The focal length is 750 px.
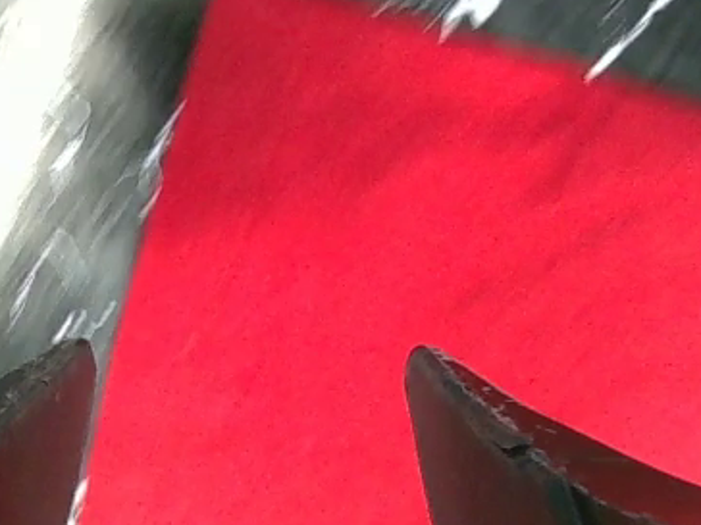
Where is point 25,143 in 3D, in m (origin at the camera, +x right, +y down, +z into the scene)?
(-0.080, -0.030, 0.178)

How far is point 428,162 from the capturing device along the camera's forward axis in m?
0.195

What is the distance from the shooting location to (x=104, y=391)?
207 mm

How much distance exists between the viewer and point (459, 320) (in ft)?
0.706

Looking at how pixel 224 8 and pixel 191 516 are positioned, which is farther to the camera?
pixel 191 516

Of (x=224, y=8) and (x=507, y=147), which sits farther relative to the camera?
(x=507, y=147)

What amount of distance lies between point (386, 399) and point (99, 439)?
8.5 cm

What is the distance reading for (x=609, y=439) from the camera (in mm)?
241

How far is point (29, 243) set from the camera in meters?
0.189

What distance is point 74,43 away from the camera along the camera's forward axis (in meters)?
0.171

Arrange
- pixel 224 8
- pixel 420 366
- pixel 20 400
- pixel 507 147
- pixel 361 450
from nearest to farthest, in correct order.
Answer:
pixel 20 400, pixel 420 366, pixel 224 8, pixel 507 147, pixel 361 450

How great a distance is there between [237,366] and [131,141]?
69 mm

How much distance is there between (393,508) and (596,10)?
155 mm

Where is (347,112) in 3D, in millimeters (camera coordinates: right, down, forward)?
(-1, -37, 187)

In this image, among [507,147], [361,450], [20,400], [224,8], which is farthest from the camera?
[361,450]

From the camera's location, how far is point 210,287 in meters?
0.199

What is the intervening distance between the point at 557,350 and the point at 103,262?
0.430 feet

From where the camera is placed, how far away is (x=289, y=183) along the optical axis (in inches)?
7.58

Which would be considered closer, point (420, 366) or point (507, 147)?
point (420, 366)

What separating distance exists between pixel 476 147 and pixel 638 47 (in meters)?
0.046

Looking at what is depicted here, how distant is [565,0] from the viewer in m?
0.187

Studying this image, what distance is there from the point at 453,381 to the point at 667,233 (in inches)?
4.56

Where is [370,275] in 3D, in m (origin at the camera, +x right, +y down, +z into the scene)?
(0.005, 0.004, 0.205)
